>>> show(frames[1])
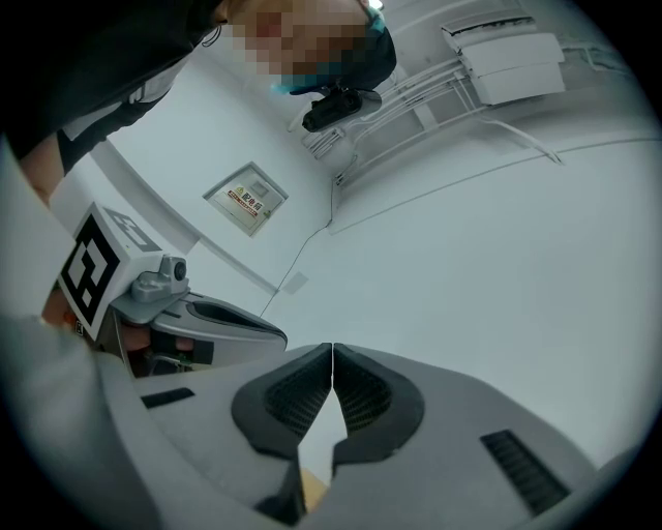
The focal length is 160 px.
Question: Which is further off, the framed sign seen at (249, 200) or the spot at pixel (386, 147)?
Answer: The spot at pixel (386, 147).

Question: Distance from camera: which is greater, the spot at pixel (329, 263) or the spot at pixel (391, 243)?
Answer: The spot at pixel (329, 263).

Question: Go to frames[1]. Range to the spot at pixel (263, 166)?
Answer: About 125.2 cm.

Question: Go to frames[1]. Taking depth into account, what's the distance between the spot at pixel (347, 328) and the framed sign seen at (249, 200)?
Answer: About 120.4 cm.

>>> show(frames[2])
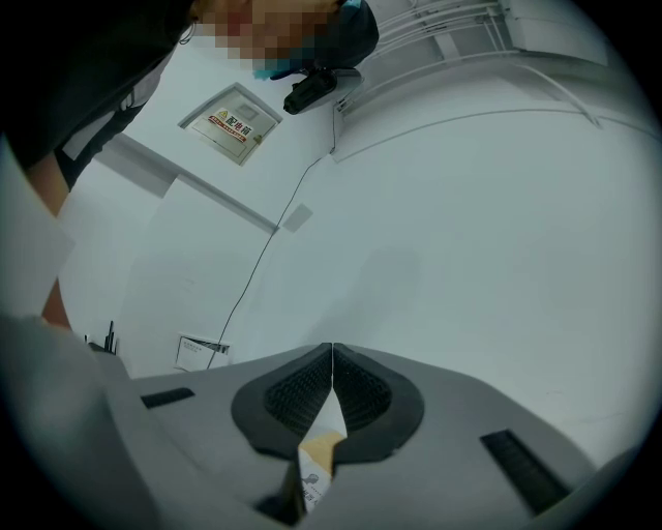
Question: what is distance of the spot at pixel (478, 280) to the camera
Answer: About 31.2 cm.

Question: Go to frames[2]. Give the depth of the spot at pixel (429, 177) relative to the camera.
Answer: About 51.6 cm.

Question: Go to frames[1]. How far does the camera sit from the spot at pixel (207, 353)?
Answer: About 8.0 cm.

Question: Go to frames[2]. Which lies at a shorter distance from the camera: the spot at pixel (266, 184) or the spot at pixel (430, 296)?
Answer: The spot at pixel (430, 296).

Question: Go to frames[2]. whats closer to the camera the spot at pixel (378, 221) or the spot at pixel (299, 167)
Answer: The spot at pixel (378, 221).

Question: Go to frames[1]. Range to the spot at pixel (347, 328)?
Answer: About 65.5 cm.

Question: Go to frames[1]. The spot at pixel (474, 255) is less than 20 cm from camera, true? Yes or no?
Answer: No.

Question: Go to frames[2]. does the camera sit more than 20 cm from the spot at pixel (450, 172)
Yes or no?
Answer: Yes.

